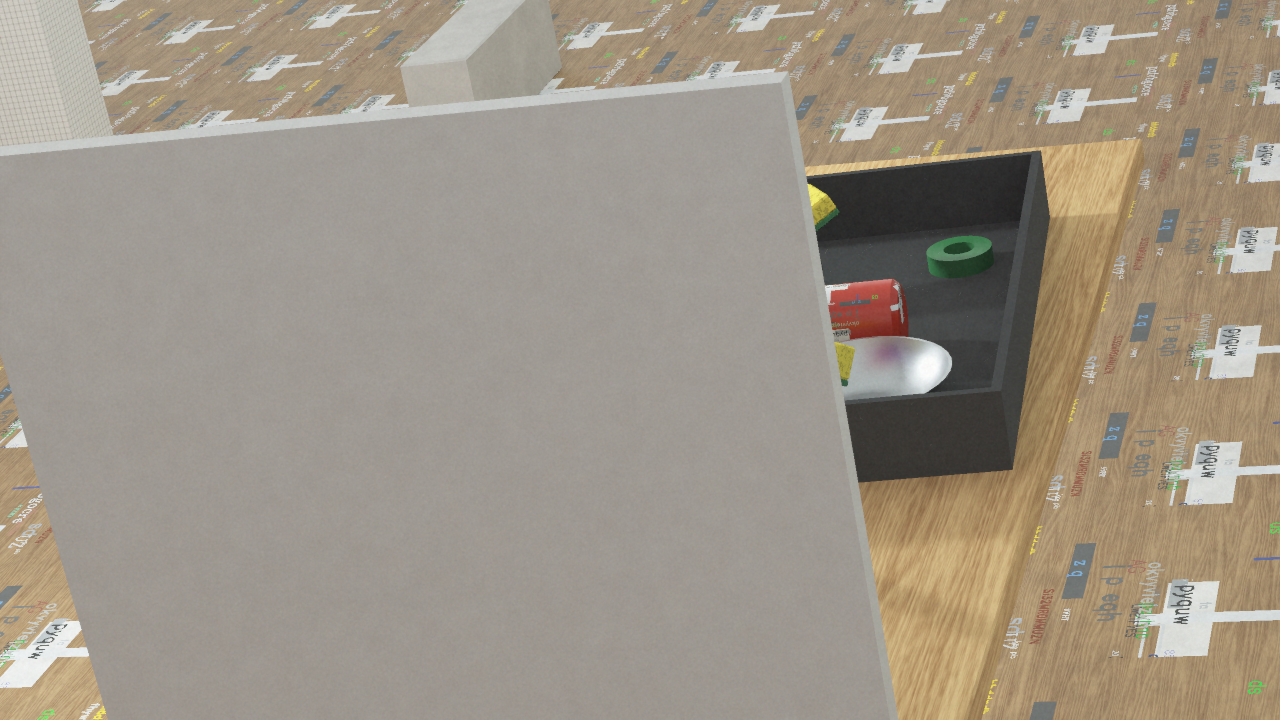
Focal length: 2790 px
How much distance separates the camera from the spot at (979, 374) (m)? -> 2.58 m.
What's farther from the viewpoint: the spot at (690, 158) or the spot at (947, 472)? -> The spot at (947, 472).
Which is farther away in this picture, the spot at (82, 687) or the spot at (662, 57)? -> The spot at (662, 57).
